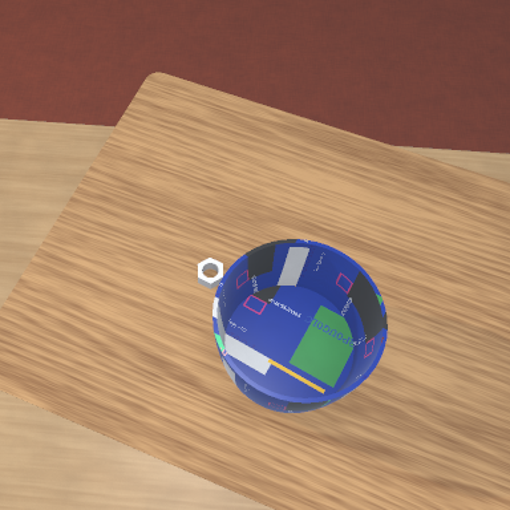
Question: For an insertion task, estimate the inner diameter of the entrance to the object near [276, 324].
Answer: 14.0 cm.

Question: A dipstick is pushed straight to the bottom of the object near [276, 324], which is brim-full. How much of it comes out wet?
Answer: 7.3 cm.

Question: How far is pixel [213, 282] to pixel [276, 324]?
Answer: 7.6 cm.

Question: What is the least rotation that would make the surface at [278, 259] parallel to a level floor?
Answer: 84°.

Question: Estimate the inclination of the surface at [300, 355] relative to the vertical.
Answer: 90°.

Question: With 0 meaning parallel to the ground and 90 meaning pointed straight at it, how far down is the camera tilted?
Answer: 62°.

